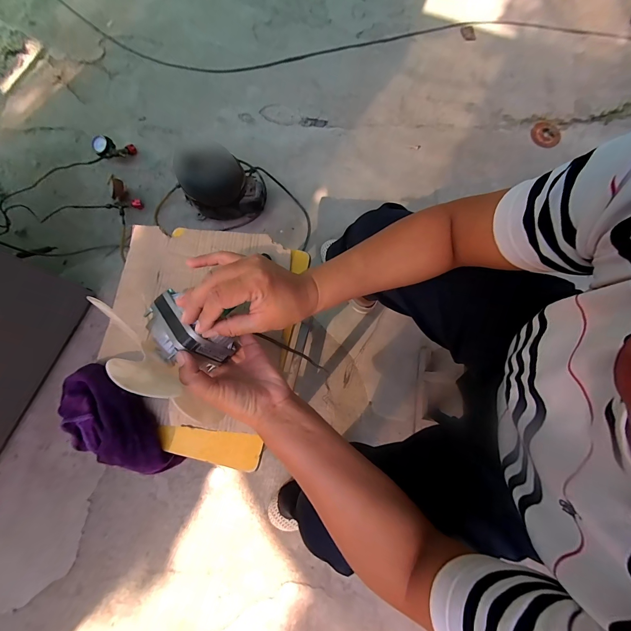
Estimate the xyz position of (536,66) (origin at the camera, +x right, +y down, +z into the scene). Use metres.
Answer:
(0.779, -0.878, 1.053)

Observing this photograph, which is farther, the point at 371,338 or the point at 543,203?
the point at 371,338

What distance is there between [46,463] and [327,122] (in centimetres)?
135.0

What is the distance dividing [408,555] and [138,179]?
47.62 inches

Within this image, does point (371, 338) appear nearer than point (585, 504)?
No

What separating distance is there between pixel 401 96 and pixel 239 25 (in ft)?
2.133

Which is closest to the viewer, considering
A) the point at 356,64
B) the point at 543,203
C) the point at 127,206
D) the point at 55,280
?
the point at 543,203

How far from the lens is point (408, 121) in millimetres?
1055

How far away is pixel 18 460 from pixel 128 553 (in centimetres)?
38.7

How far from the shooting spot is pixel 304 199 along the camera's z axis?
3.282 feet

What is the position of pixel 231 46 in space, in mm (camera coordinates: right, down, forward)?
(-314, -1000, 1114)

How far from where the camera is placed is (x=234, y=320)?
305 mm

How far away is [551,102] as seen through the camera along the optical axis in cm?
102.9

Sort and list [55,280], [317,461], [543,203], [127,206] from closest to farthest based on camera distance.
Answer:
[543,203]
[317,461]
[55,280]
[127,206]

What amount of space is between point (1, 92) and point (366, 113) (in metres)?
1.314

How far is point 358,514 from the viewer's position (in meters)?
0.283

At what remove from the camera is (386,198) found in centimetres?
99.6

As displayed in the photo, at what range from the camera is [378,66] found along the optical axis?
1059 mm

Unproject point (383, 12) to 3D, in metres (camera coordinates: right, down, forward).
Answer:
(0.248, -1.098, 1.084)

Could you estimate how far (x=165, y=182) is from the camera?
100.7 centimetres

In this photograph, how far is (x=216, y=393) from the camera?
0.297 meters

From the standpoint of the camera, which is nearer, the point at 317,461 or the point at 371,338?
the point at 317,461

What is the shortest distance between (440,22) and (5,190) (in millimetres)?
1657
